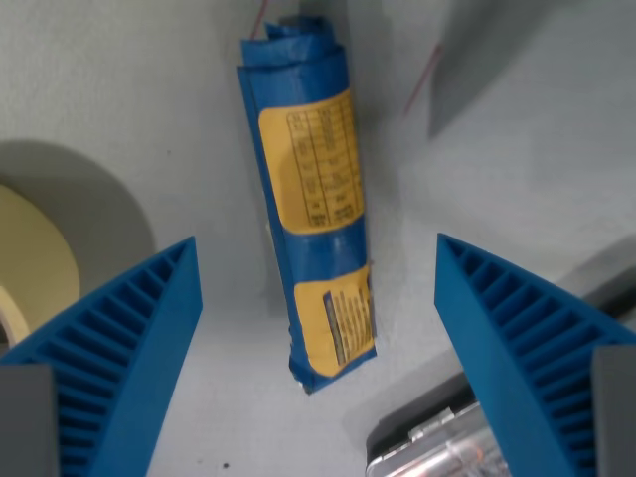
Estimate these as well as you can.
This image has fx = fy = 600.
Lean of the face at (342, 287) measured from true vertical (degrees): 79 deg
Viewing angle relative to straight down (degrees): 26 deg
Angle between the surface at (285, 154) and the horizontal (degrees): 18 deg
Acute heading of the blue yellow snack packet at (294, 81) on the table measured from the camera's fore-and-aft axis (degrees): 7 deg
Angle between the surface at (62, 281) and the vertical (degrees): 1 deg
